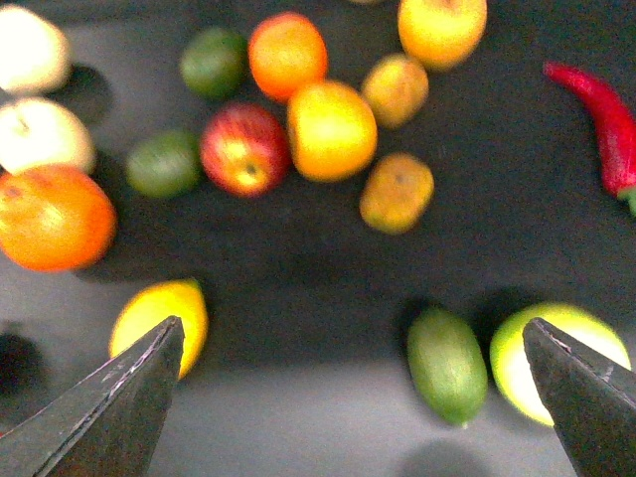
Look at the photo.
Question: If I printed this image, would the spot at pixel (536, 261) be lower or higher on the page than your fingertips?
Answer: Higher.

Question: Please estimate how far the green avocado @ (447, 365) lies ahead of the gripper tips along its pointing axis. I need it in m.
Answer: 0.105 m.

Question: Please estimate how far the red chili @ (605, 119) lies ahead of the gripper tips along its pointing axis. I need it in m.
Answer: 0.268 m.

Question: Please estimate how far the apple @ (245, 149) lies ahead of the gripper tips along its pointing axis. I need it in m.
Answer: 0.226 m.

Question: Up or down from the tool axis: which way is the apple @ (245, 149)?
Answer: Down.

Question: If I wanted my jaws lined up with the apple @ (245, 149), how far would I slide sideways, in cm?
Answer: Left: 6.5 cm.

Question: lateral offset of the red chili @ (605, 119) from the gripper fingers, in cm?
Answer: Right: 23.7 cm.

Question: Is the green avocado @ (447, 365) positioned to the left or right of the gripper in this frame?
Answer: Right.

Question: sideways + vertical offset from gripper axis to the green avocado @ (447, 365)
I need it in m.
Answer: Right: 0.075 m / down: 0.125 m.

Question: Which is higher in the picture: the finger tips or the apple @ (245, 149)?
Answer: The apple @ (245, 149).

